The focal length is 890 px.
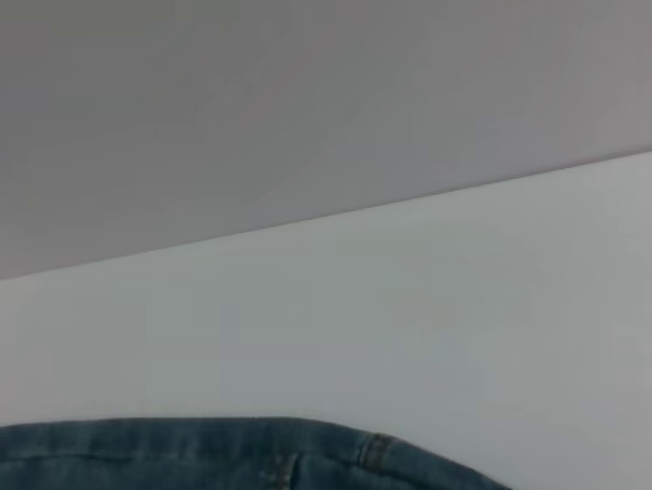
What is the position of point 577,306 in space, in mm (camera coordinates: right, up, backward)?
(104, -25, -367)

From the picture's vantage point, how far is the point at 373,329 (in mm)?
393

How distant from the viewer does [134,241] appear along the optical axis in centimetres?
47.4

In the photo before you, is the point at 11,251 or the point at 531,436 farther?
the point at 11,251

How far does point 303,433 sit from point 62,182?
17.7 cm

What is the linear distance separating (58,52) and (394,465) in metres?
0.22

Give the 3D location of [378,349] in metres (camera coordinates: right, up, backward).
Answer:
(0.023, -0.045, -0.385)

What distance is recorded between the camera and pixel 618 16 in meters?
0.35

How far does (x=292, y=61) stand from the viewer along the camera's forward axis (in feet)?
1.23

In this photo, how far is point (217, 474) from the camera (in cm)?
36.1

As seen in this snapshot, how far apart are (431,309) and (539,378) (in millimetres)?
62

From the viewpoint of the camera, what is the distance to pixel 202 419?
38.6cm

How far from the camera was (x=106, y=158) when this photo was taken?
1.395 ft

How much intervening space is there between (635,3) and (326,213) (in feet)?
0.58

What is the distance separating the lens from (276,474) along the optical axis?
351 mm

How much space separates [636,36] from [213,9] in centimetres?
16.9

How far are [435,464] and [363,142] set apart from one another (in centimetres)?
15.6

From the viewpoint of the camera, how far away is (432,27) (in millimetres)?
360

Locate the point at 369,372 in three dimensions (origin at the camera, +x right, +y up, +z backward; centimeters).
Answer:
(1.9, -5.4, -37.7)
